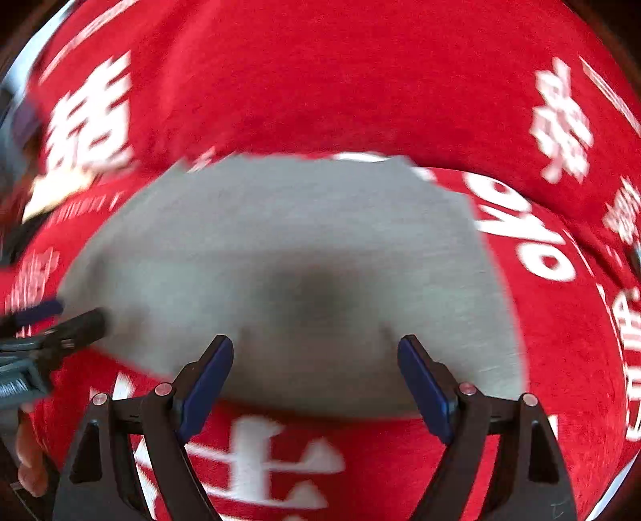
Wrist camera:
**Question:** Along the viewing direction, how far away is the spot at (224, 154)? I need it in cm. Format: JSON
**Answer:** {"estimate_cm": 31.8}

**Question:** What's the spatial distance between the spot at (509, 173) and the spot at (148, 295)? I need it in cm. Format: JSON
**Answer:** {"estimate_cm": 45.7}

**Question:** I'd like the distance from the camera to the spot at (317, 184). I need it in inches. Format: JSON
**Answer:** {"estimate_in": 9.7}

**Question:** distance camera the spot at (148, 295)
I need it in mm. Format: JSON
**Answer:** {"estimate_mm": 166}

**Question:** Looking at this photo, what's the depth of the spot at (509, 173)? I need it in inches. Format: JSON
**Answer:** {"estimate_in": 10.0}

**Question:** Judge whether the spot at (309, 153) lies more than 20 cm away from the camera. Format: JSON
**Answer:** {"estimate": true}

